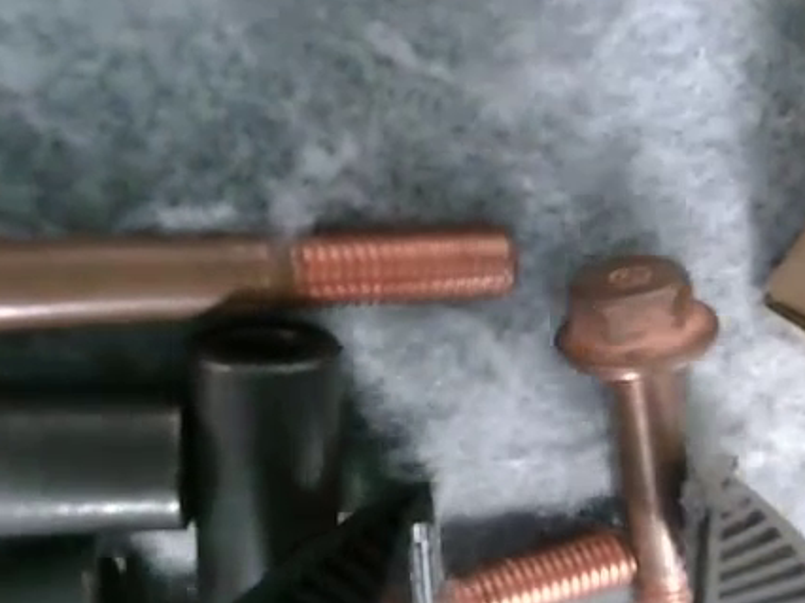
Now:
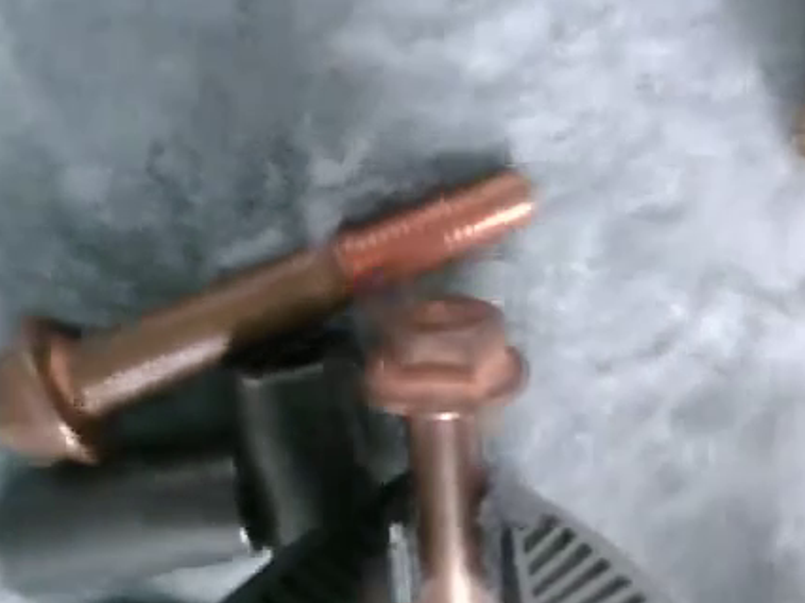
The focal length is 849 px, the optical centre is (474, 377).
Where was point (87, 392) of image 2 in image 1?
out of view
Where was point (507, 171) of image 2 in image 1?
[493, 227]
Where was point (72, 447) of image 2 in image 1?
out of view
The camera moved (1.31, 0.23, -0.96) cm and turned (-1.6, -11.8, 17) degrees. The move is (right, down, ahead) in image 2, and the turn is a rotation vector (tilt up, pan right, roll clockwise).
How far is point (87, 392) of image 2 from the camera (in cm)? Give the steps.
Match in image 1: out of view, so can't triangulate
Estimated depth ≈ 11.2 cm
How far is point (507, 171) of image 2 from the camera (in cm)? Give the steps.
Match in image 1: (493, 227)
Lens distortion: small
Corrected for the turn = (493, 227) rotated by (1.6, 11.8, -17) degrees = (619, 174)
Disparity in x = 619 - 507 = 112 px
Pixels from centre = 619 - 474 = 145 px
Depth = (focal length * move right - pixels from centre * move ahead) / disparity = (849 * 1.31 - 145 * (-0.96)) / 112 = (1112.19 - (-139.2)) / 112 = 1251.39 / 112 = 11.2 cm
